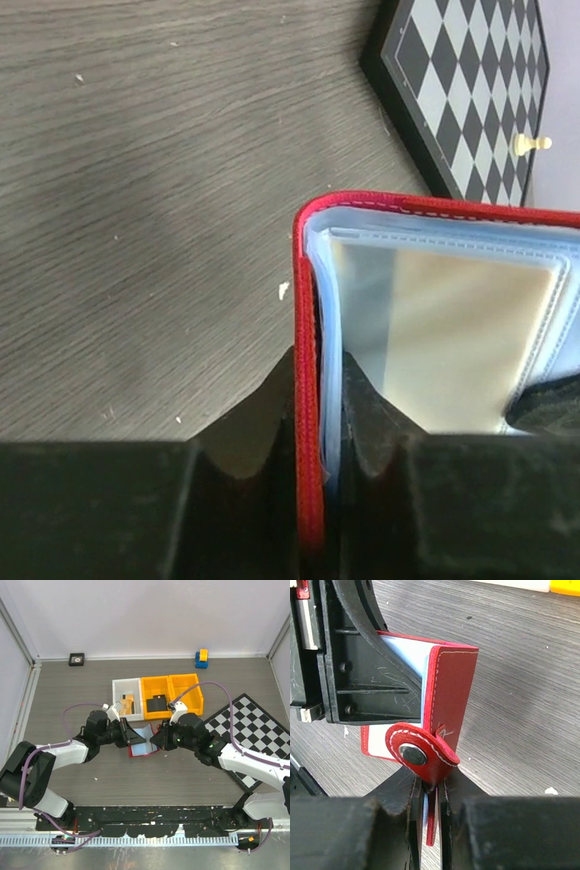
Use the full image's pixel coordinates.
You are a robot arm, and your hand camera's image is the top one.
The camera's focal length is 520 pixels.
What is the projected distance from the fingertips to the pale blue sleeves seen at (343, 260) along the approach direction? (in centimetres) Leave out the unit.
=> 0.6
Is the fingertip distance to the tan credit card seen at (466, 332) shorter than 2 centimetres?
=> no
